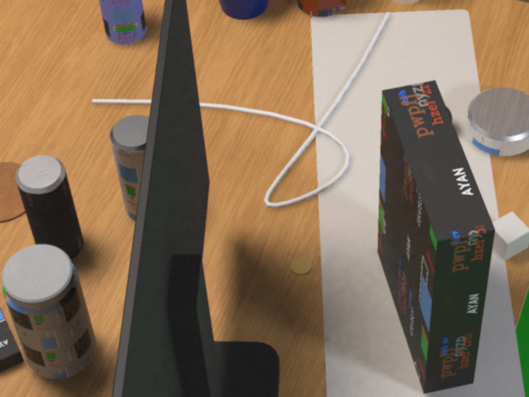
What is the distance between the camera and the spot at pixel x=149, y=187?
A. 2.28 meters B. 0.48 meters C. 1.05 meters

C. 1.05 meters

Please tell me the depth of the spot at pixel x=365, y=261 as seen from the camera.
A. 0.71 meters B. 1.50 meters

B. 1.50 meters

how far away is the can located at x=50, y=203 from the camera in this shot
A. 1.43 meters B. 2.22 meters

A. 1.43 meters

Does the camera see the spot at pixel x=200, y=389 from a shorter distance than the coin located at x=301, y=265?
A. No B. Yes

B. Yes

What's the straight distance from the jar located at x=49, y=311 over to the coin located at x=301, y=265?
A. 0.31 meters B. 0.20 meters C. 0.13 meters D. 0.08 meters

A. 0.31 meters

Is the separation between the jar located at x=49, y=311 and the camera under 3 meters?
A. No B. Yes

B. Yes

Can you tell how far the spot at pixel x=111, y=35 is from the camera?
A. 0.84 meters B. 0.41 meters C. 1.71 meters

C. 1.71 meters

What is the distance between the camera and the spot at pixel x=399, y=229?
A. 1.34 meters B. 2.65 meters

A. 1.34 meters

